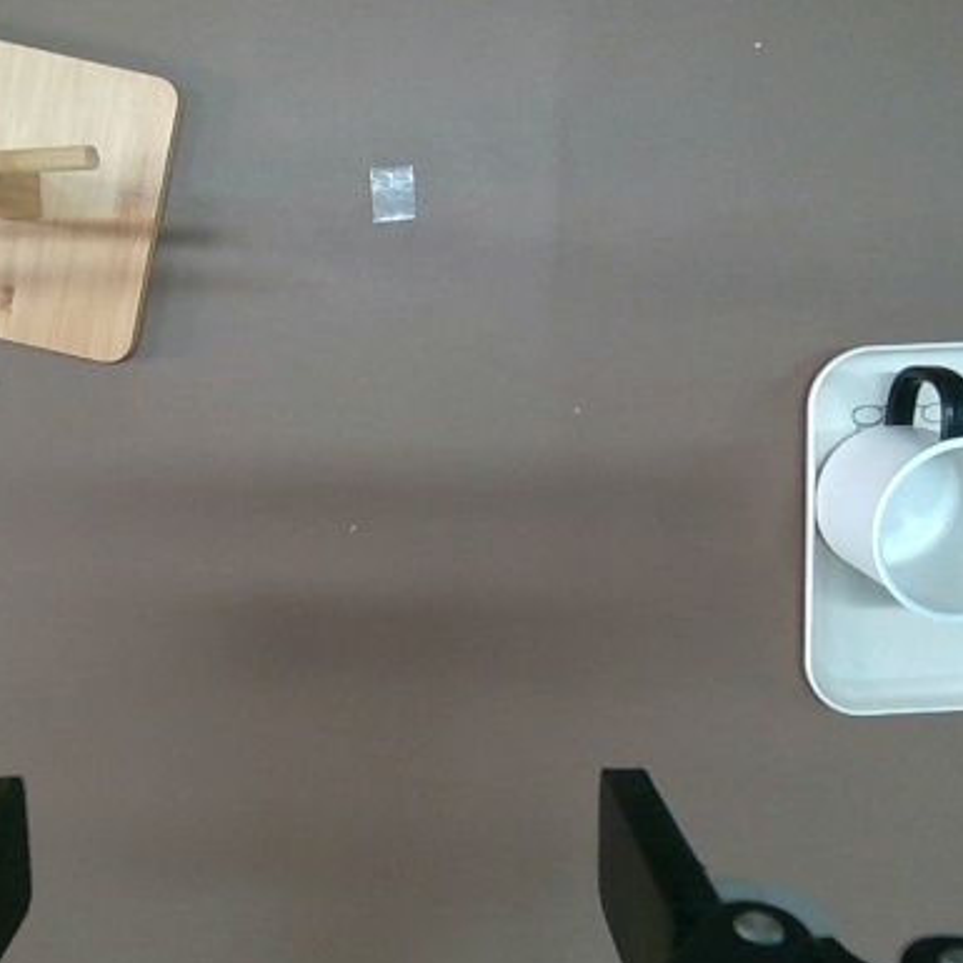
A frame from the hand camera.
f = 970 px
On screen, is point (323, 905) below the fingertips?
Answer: Yes.
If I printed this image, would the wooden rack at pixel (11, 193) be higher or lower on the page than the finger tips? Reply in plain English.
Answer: In the image, the wooden rack at pixel (11, 193) appears higher than the finger tips.
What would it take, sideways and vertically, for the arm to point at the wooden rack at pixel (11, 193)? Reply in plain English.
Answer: I'd say 0.179 metres to the left and 0.152 metres up.
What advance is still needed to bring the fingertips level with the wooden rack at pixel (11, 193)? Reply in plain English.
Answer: Looks like 0.343 metres.
